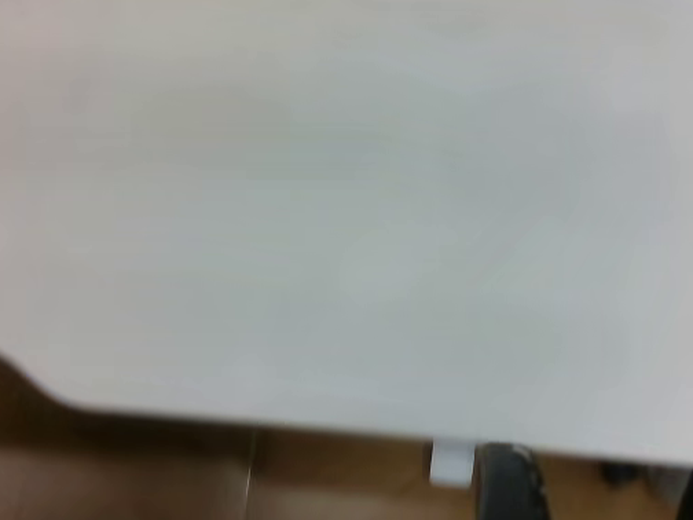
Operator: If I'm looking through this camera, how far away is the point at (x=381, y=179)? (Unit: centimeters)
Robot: around 47.7 cm
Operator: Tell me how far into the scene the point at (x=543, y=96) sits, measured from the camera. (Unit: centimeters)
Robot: around 48.8 cm
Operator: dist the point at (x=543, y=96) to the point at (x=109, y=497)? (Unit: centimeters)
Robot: around 94.7 cm
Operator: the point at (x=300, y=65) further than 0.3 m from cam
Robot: yes
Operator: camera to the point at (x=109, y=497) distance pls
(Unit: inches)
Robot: around 47.2 in
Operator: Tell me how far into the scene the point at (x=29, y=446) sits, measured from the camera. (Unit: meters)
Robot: around 1.215 m
